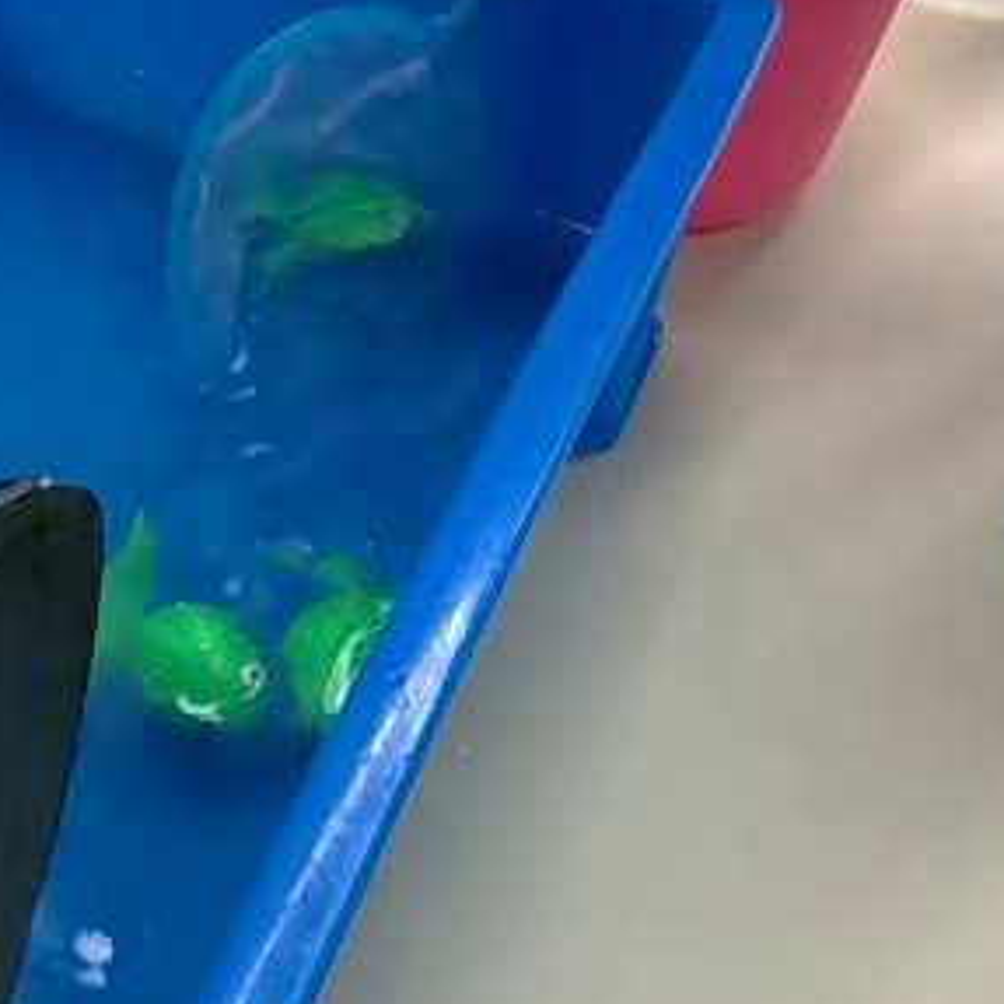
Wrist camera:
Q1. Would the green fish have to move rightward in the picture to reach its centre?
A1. Yes

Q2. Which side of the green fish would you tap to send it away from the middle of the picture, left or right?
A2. Right

